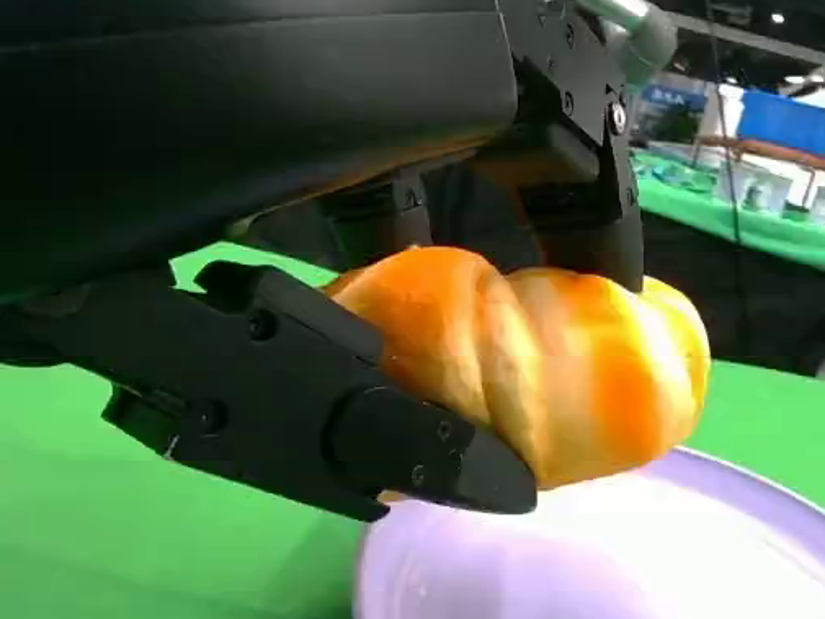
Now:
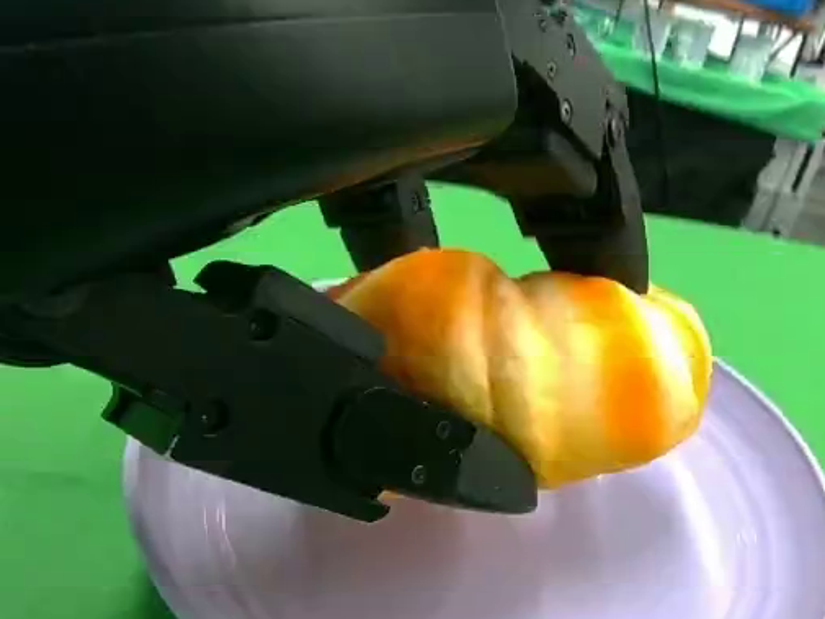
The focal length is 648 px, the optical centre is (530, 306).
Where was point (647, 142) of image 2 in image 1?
[727, 285]
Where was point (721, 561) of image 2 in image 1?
out of view
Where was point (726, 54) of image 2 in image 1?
[803, 204]
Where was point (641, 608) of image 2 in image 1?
out of view
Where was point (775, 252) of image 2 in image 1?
out of view
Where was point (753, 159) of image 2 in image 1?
out of view
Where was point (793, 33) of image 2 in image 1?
out of view
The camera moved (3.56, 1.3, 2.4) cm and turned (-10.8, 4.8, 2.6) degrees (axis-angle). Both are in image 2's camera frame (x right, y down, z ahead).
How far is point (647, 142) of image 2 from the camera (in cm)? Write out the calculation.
Same point in image 1: (727, 285)
Lens distortion: small
Without the rotation = (727, 285) rotated by (10.8, -4.8, -2.6) degrees = (669, 154)
Disparity in x = 669 - 647 = 22 px
Pixels from centre = 669 - 530 = 139 px
Depth = (focal length · move right - pixels from centre · move ahead) / disparity = (648 · 3.56 - 139 · 2.4) / 22 = (2306.88 - 333.6) / 22 = 1973.28 / 22 = 89.7 cm
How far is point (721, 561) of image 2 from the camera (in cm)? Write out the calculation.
Same point in image 1: out of view, so can't triangulate
Estimated depth ≈ 18.1 cm
